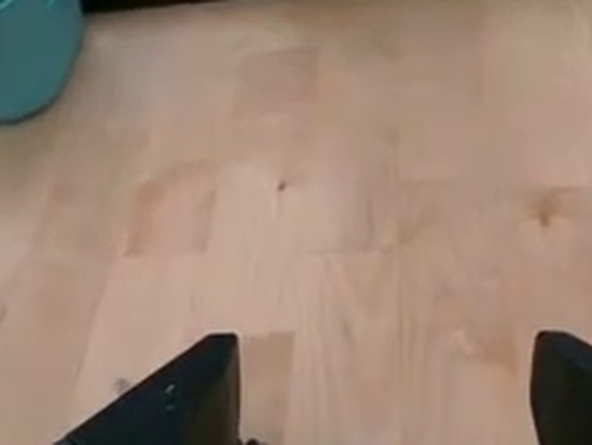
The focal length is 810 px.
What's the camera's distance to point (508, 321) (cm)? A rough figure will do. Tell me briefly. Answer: Estimated at 33 centimetres.
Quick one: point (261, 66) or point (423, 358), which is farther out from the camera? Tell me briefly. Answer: Point (261, 66), it's more distant.
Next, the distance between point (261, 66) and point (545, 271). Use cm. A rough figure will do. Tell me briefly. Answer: Around 22 centimetres.
